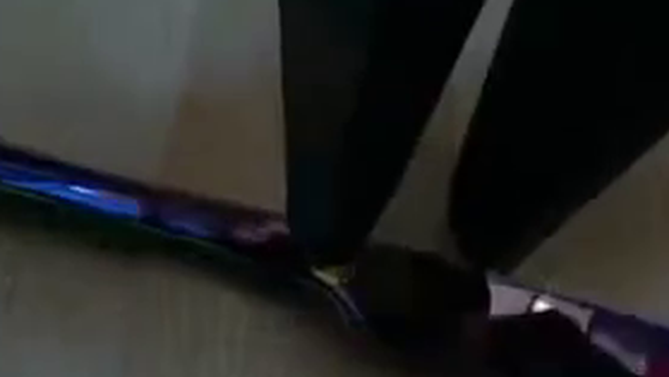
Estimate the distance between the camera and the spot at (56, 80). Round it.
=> 12 centimeters
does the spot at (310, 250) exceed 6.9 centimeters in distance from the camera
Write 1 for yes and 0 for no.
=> 1
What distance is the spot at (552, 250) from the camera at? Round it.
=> 12 centimeters
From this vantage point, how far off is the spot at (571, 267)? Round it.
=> 12 centimeters
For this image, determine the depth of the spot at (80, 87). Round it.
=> 12 centimeters
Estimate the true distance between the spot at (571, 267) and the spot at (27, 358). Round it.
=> 8 centimeters
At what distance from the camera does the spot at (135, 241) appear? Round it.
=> 11 centimeters
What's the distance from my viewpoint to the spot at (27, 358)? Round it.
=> 10 centimeters
